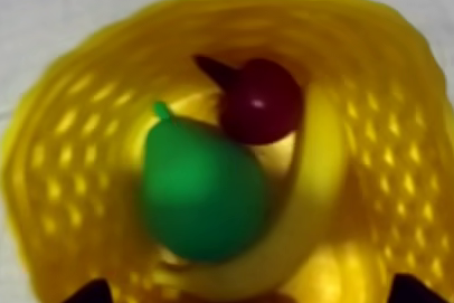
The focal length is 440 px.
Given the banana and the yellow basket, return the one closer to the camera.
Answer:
the yellow basket
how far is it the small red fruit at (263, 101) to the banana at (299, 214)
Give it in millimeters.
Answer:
63 mm
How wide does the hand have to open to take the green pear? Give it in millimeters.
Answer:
66 mm
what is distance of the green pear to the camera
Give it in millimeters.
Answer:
201 mm
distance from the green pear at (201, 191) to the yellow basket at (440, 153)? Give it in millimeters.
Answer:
108 mm
